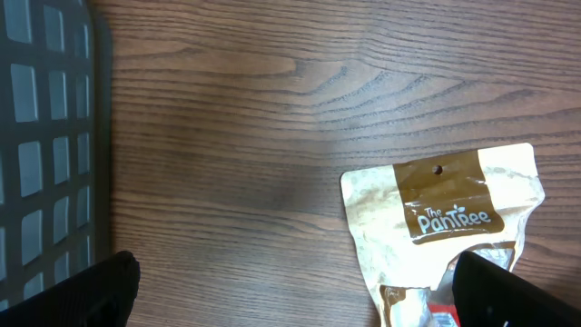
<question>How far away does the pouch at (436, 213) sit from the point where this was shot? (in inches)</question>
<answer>9.9 in.</answer>
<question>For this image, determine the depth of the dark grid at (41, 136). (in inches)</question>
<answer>5.8 in.</answer>
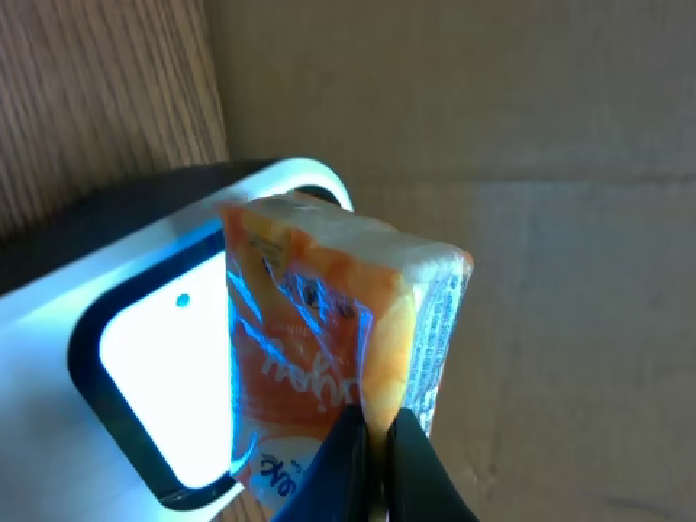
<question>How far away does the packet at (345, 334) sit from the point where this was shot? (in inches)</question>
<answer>3.5 in.</answer>
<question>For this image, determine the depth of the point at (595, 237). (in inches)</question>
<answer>6.8 in.</answer>
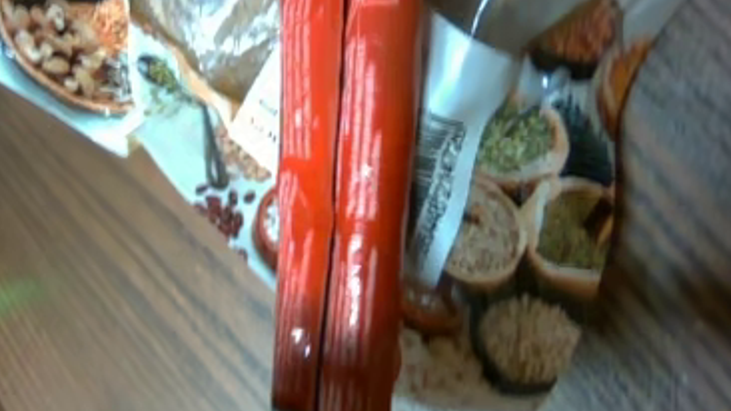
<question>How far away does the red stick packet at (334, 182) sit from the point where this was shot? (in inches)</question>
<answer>3.4 in.</answer>
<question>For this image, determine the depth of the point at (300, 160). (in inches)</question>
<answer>3.5 in.</answer>
